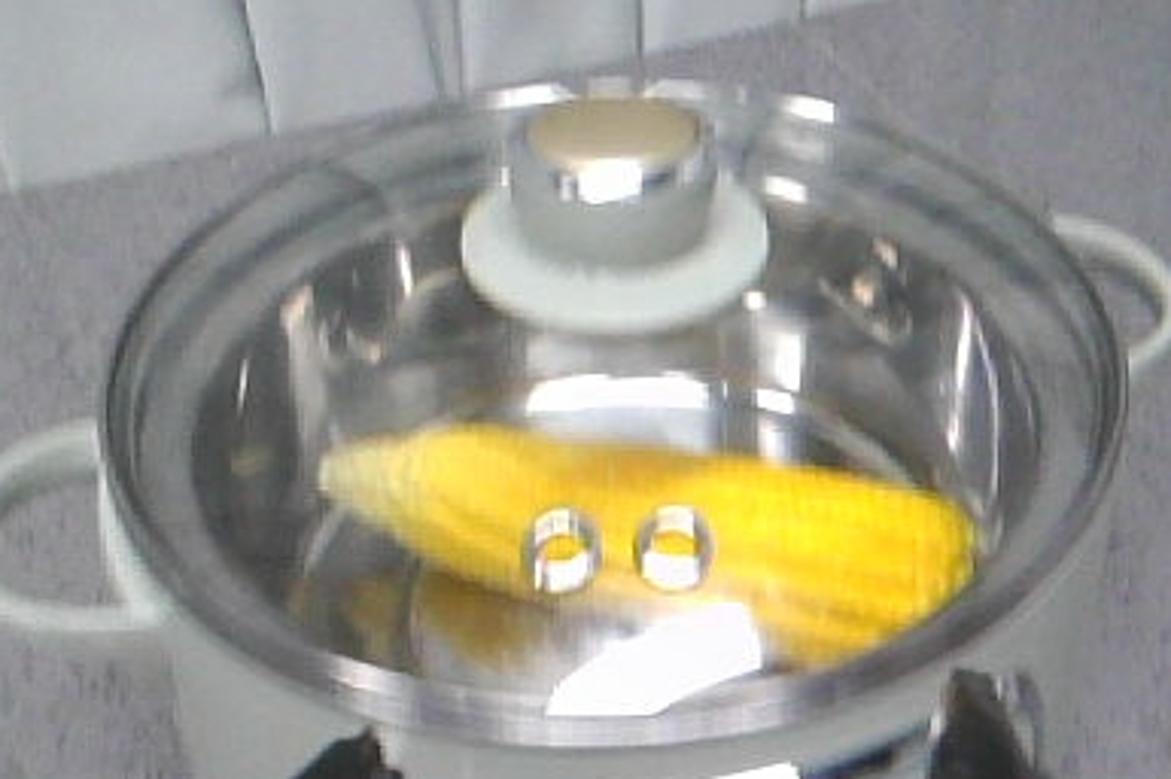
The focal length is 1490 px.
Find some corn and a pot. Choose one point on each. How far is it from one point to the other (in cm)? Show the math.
Corn: pixel (837, 561), depth ≈ 36.0 cm
Pot: pixel (737, 500), depth ≈ 37.5 cm
Difference in the image plane ≈ 2.8 cm
Depth difference = 37.5 − 36.0 = 1.5 cm
Total distance = √(difference in the image plane² + depth difference²) = √(2.8² + 1.5²) = 3.2 cm
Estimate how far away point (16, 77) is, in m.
0.627
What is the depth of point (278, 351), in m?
0.383
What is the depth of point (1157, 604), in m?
0.479
